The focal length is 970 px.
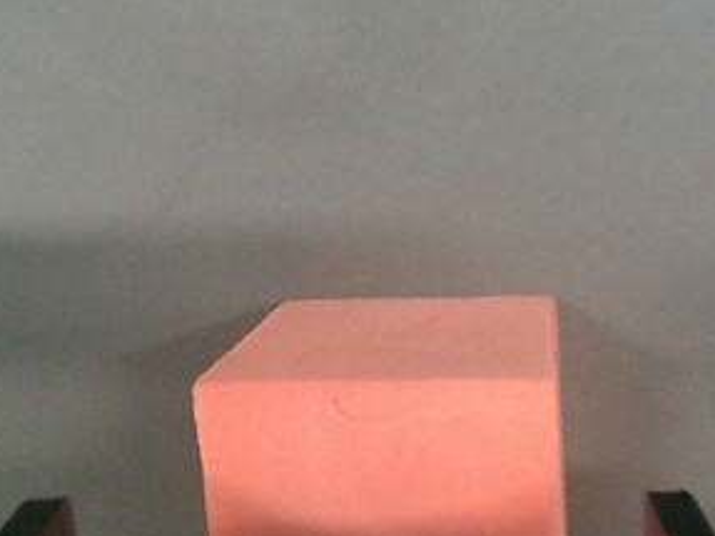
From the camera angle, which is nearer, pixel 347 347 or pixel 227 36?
pixel 347 347

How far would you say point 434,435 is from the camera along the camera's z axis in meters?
0.164

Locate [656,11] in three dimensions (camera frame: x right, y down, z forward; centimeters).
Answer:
(6.3, -5.4, 19.6)

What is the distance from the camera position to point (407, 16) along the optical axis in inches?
8.11

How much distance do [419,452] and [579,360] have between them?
6.4 cm

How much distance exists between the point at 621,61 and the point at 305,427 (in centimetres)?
10.1

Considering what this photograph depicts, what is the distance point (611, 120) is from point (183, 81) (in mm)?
96

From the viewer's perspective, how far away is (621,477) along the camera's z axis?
0.718 ft

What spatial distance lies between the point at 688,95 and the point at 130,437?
0.497 ft

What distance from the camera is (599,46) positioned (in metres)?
0.200

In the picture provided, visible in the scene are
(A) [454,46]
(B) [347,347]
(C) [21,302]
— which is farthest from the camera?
(C) [21,302]

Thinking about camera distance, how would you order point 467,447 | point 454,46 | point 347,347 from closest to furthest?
1. point 467,447
2. point 347,347
3. point 454,46

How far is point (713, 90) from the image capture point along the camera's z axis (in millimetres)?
197

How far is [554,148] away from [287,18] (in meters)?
0.065

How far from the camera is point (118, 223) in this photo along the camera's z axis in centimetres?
22.9

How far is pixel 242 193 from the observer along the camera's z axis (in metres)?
0.222

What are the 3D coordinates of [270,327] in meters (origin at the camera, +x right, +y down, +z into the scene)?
(-0.018, 0.012, 0.204)

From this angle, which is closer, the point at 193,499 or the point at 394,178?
the point at 394,178

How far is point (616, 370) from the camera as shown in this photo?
0.214 meters

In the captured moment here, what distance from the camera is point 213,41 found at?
0.215 meters

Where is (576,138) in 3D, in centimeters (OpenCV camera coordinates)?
(4.8, -2.8, 20.5)

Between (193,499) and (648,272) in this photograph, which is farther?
(193,499)

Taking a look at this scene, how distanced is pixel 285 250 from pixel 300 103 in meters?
0.034
